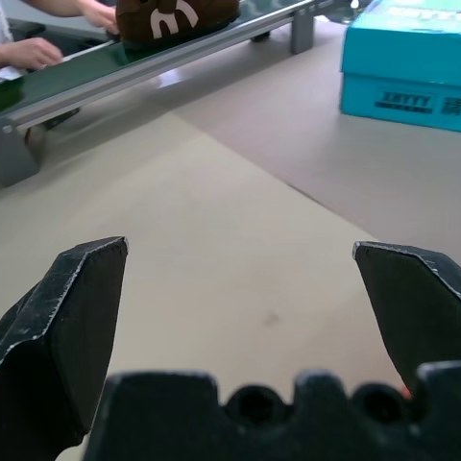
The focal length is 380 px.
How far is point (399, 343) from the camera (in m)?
0.083
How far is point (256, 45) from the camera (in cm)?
61.7
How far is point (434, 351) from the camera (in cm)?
7.1
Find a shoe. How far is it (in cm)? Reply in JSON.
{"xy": [150, 24], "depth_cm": 43.6}
